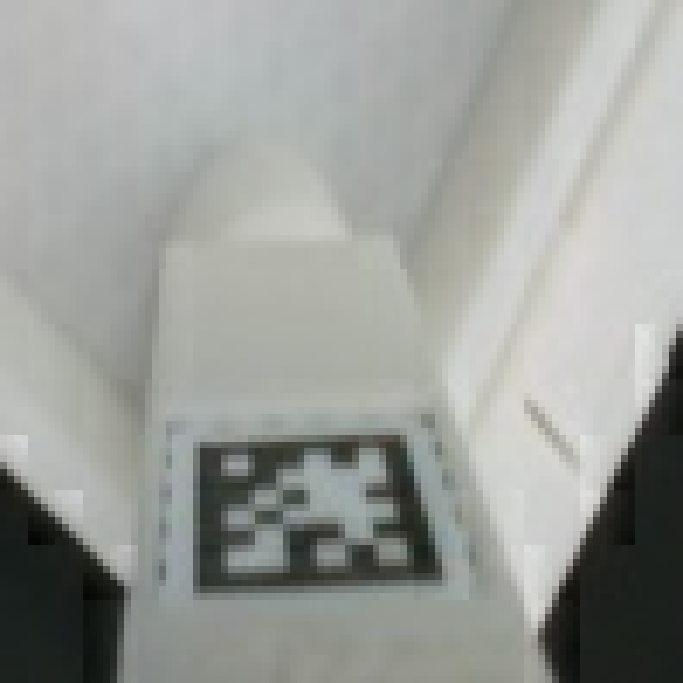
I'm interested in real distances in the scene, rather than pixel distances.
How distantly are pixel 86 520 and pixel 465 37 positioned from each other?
0.253ft

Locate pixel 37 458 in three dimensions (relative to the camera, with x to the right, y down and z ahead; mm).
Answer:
(-43, 9, 152)

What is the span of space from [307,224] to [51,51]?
0.142ft

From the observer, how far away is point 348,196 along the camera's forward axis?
0.605 feet

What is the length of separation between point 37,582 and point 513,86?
0.093 meters

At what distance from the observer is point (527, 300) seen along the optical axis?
0.544 feet

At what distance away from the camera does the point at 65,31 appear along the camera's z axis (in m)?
0.170

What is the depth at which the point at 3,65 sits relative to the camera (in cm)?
16.9

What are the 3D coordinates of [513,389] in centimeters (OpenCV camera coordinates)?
(2.6, 0.4, 16.7)

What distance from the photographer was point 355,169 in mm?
184

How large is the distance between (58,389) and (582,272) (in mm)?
79

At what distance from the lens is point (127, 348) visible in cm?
18.1

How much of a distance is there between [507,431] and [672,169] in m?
0.032

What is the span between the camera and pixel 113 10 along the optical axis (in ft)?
0.561

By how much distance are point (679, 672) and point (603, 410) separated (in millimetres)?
61

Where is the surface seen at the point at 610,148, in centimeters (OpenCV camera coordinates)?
(3.9, -1.6, 16.4)

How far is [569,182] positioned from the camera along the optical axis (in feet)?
0.539

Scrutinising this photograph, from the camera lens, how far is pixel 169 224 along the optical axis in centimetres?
17.9
